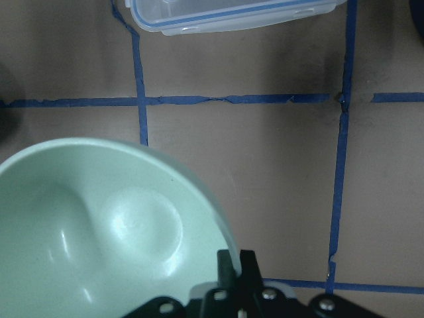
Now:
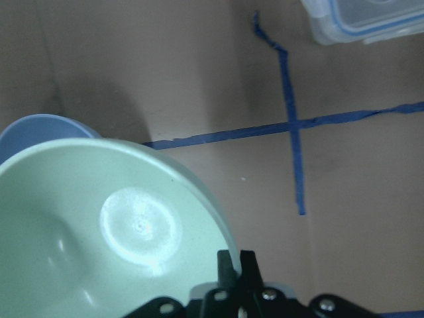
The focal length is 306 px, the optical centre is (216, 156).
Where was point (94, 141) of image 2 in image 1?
moved
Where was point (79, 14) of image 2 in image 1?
out of view
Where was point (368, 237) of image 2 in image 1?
hidden
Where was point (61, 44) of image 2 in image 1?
out of view
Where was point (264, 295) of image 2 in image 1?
on the gripper
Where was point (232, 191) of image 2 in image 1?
hidden
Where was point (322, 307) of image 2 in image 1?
on the gripper
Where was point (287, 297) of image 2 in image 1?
on the gripper
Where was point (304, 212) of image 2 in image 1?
hidden
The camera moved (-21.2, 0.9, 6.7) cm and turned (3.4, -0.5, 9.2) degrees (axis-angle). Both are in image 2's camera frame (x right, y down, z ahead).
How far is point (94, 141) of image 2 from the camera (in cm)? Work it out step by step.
Match in image 1: it moved, so can't triangulate
Estimated depth ≈ 14.6 cm
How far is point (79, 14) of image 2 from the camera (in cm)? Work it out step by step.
Match in image 1: out of view, so can't triangulate
Estimated depth ≈ 31.8 cm
